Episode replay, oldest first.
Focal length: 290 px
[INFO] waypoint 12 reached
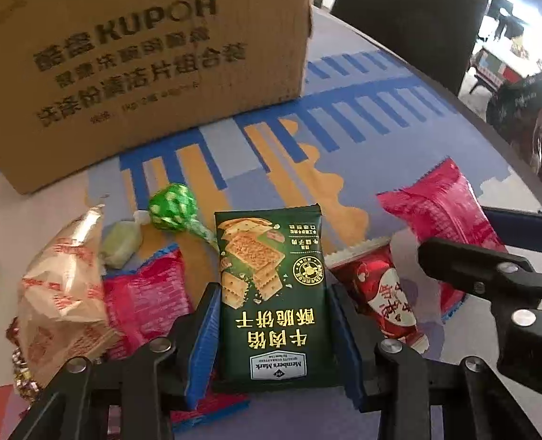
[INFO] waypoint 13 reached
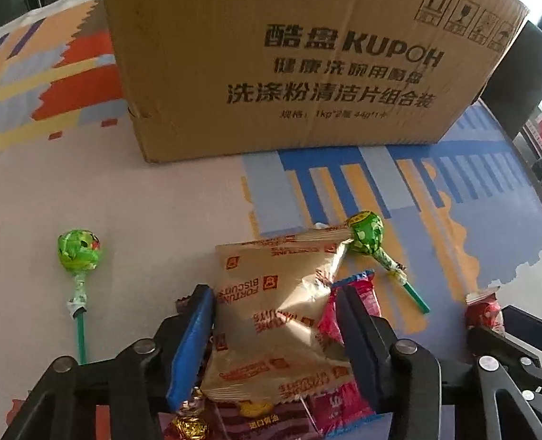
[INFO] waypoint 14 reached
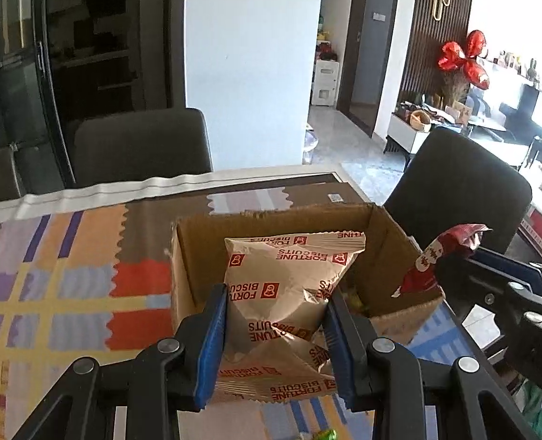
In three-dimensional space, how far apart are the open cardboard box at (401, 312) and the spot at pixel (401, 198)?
They're about 70.5 centimetres apart.
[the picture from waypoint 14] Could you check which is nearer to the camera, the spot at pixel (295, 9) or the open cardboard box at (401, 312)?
The open cardboard box at (401, 312) is in front.
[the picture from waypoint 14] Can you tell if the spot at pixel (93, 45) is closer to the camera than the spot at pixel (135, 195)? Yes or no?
No.
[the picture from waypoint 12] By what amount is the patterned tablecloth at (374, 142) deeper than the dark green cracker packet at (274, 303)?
My estimate is 7.7 centimetres.
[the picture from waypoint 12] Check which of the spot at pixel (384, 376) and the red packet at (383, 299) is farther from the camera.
The red packet at (383, 299) is further away.
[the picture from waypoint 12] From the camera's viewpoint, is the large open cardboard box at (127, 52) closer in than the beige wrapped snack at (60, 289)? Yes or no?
No.
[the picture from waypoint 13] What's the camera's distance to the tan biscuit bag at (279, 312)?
Around 10.0 centimetres.
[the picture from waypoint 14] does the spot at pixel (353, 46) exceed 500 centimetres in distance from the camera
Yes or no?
No.
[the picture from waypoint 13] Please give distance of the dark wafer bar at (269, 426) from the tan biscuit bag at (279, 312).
Close to 6.3 centimetres.
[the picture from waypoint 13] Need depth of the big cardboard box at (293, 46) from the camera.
11.6 centimetres from the camera.
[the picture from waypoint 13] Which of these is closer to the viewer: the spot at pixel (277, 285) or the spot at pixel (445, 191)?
The spot at pixel (277, 285).
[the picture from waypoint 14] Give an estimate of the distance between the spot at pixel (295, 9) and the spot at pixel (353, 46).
239.7 centimetres
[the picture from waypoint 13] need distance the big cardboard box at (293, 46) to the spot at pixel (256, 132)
approx 6.2 centimetres
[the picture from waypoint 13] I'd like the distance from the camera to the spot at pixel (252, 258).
It's roughly 11.8 centimetres from the lens.
